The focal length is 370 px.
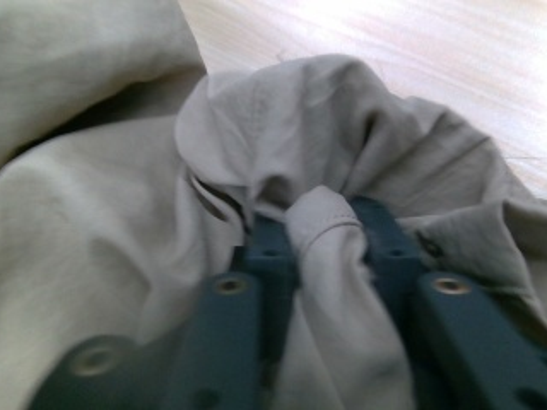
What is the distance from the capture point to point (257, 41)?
0.590 ft

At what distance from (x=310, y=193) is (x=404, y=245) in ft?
0.090

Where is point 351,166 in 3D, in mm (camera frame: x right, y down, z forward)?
(21, -11, 101)

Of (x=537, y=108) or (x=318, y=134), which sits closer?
(x=318, y=134)

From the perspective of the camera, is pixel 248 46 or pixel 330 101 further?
pixel 248 46

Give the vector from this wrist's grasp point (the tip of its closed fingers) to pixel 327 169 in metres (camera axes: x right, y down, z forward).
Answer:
(0.002, -0.016, -0.013)

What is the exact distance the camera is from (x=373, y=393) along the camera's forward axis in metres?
0.067

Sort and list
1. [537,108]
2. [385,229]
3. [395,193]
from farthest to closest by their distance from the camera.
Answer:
[537,108], [395,193], [385,229]

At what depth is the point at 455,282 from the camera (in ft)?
0.232

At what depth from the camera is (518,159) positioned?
0.471ft

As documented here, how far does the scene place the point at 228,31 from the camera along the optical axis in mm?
184

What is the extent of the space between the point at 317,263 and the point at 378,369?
24 mm

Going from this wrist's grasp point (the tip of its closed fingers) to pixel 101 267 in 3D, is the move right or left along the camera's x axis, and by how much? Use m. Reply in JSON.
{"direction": "left", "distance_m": 0.065}

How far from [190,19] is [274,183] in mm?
139

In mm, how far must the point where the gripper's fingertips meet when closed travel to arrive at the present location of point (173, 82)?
108

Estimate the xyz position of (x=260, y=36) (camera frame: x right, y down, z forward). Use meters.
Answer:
(-0.006, -0.082, 0.181)

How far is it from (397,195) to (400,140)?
0.019 m

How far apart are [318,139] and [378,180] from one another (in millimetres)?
23

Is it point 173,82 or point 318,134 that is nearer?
point 318,134

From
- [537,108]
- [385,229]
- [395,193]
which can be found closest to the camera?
[385,229]

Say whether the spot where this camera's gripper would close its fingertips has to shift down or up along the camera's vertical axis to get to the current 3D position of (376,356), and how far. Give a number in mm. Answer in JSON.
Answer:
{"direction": "down", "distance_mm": 22}

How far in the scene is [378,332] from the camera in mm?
71

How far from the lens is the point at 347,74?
9.3cm

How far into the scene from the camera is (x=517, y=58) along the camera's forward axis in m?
0.164

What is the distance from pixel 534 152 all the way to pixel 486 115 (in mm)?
24

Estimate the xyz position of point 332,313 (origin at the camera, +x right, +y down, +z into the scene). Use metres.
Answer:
(0.012, 0.022, 0.074)

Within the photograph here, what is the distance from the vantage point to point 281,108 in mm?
94
